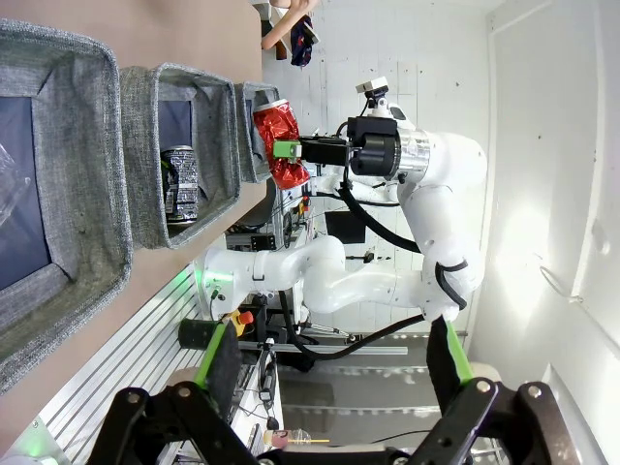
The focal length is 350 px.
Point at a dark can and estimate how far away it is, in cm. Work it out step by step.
Position in the image: (179, 167)
Endpoints: (177, 146), (184, 223)
Size in pixels = sqrt((184 - 177)^2 + (223 - 146)^2) = 77 px
Physical size ≈ 11.0 cm
Distance = focal length * physical size / size in pixels = 350 * 11.0 / 77 = 50.0 cm
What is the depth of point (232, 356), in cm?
12.3
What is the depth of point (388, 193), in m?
2.031
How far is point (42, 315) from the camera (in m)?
0.236
